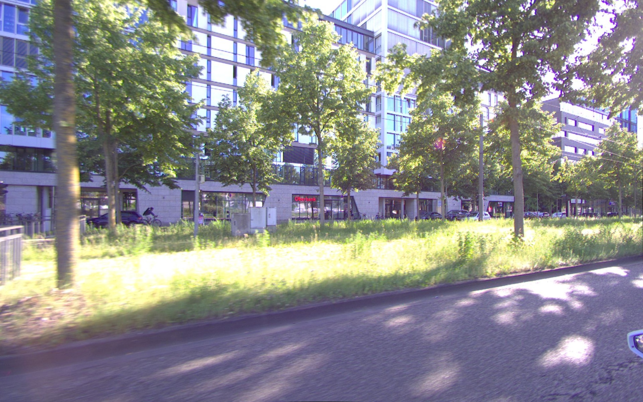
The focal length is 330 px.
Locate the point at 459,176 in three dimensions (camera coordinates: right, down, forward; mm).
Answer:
(17472, -3277, 42309)

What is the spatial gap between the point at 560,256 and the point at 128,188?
4062 cm

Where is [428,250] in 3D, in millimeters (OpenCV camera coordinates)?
(2390, 1033, 7531)

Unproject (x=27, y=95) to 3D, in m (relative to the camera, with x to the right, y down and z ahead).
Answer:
(-10.98, -3.83, 12.22)

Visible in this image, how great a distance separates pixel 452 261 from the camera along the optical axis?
6875mm

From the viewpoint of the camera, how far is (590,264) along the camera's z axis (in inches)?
324

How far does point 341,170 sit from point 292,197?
14.0 meters

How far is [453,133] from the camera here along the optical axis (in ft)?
71.3

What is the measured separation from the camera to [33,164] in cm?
3188

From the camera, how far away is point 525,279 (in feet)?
21.4

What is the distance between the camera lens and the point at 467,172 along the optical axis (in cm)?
4204

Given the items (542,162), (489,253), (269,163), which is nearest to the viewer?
(489,253)

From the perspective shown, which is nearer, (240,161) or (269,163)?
(240,161)

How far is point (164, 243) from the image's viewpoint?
32.0 feet

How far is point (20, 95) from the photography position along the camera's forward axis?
1205 centimetres

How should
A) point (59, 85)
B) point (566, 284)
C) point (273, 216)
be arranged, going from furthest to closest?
point (273, 216), point (566, 284), point (59, 85)

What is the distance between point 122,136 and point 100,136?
1308 cm

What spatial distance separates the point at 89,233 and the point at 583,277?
16.8 meters

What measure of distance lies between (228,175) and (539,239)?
2210 cm

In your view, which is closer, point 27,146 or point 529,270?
point 529,270

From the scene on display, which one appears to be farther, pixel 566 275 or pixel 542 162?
pixel 542 162

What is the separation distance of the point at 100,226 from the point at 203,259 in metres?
19.9

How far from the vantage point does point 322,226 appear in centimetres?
1756
